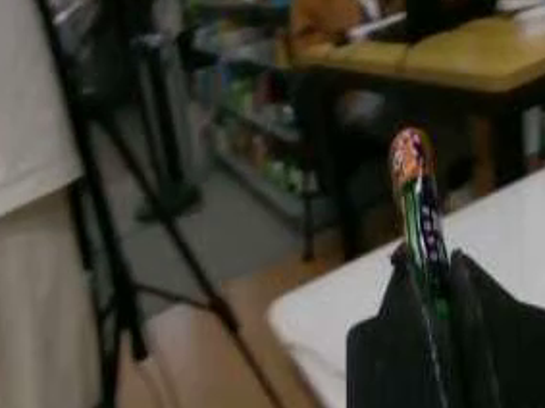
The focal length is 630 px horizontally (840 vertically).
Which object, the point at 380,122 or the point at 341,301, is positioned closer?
the point at 341,301

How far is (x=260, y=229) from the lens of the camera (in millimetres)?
3270

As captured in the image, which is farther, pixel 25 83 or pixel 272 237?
pixel 272 237

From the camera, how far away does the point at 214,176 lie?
4.331 meters

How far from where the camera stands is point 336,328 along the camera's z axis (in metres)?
0.569

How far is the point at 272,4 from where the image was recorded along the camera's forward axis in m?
3.093

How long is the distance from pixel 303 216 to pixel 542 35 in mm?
1678

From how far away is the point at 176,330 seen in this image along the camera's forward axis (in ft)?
8.559

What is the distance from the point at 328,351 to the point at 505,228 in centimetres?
22.2

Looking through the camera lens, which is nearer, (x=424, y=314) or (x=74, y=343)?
(x=424, y=314)

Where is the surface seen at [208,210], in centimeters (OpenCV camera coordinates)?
(-35.9, 3.8, 376.3)

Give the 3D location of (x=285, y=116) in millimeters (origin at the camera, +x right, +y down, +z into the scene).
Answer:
(73, -309, 3066)

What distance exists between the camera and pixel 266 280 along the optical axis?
2.748m

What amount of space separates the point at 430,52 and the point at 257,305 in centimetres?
128.4

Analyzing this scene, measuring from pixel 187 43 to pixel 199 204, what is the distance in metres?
1.099

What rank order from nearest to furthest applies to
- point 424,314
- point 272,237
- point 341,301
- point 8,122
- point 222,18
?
point 424,314 → point 341,301 → point 8,122 → point 272,237 → point 222,18

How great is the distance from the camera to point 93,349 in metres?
1.172

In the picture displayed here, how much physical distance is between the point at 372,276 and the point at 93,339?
702 millimetres

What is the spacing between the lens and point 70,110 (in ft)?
3.718

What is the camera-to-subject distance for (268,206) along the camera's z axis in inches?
137.12

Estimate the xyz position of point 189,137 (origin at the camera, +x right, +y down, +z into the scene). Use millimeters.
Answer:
(-542, -325, 4412)

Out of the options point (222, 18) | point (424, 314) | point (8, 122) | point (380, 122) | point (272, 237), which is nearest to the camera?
point (424, 314)

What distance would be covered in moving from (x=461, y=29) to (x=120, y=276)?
1018mm
